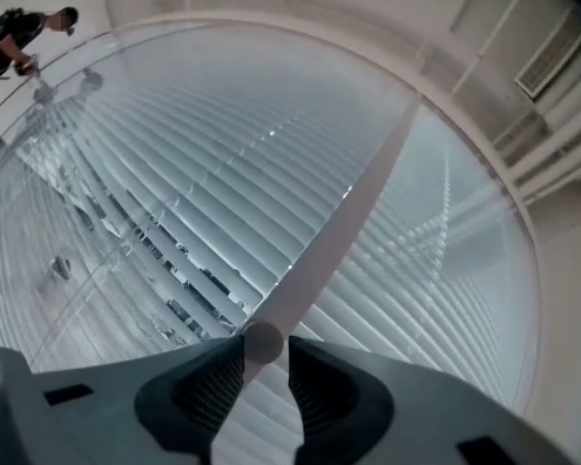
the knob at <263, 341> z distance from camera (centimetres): 9.9
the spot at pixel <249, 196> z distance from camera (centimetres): 19.6
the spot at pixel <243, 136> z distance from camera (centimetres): 23.5
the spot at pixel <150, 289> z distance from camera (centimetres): 12.8
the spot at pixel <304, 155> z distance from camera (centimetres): 23.9
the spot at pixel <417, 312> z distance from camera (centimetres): 18.5
